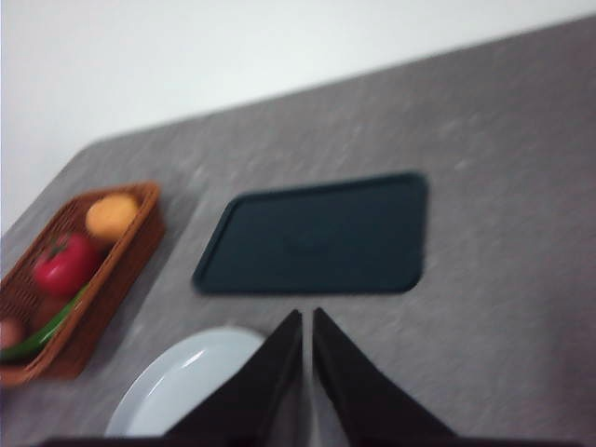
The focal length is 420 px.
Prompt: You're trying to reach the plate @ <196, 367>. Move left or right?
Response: left

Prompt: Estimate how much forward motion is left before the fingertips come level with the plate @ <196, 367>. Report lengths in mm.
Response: 224

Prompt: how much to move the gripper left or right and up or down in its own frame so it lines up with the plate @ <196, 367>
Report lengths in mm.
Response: 106 left; 205 down

